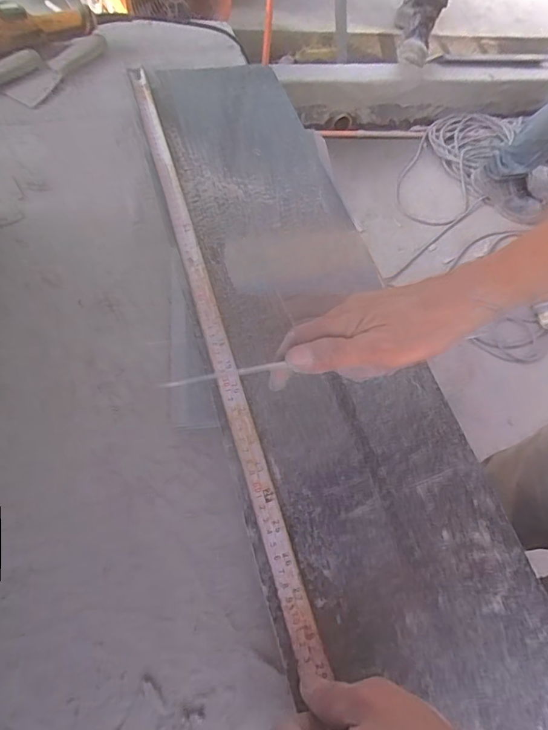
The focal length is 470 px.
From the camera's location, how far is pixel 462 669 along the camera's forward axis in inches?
13.42

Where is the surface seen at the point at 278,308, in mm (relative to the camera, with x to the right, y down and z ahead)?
(5, -58, 474)

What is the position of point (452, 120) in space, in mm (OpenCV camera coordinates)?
(831, -1142, 2171)

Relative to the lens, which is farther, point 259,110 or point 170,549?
point 259,110

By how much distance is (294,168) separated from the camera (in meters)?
0.584

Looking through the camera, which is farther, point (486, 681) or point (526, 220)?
point (526, 220)

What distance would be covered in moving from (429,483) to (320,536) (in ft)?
0.357

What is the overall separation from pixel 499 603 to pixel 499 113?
2.549m

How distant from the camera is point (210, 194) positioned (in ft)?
1.778

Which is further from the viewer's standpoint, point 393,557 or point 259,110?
point 259,110

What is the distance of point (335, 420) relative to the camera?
1.384 feet

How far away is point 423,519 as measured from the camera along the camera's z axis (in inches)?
15.36

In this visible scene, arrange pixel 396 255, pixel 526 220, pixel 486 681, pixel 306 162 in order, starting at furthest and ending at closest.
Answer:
pixel 526 220 > pixel 396 255 > pixel 306 162 > pixel 486 681

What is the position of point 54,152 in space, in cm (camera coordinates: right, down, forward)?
(-27.8, -27.0, 59.0)

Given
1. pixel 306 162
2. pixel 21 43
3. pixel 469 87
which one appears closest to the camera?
pixel 306 162

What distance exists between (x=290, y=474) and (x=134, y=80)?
1.831 feet

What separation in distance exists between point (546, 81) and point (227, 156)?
2.418 meters

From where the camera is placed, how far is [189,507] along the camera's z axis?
40.4 centimetres

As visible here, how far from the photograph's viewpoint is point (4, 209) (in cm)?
53.8

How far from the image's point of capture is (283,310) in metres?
0.473

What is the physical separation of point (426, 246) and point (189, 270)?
1472mm

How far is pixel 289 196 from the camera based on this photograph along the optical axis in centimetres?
55.6

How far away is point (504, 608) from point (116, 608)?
0.995 ft
